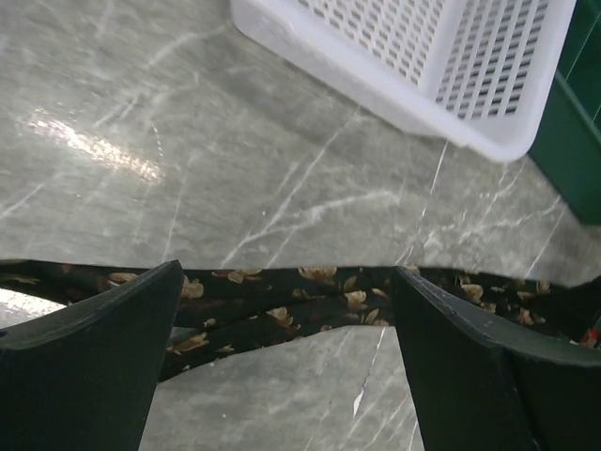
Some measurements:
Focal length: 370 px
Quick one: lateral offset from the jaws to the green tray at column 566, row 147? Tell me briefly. About 11.1 in right.
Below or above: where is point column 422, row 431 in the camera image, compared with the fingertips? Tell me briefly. In the camera image, point column 422, row 431 is below the fingertips.
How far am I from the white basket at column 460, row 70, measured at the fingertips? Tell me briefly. 11.3 in from the fingertips.
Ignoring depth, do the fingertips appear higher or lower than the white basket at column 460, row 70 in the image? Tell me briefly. The fingertips are lower in the image.
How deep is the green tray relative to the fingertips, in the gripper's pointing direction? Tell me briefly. Roughly 9.0 in.
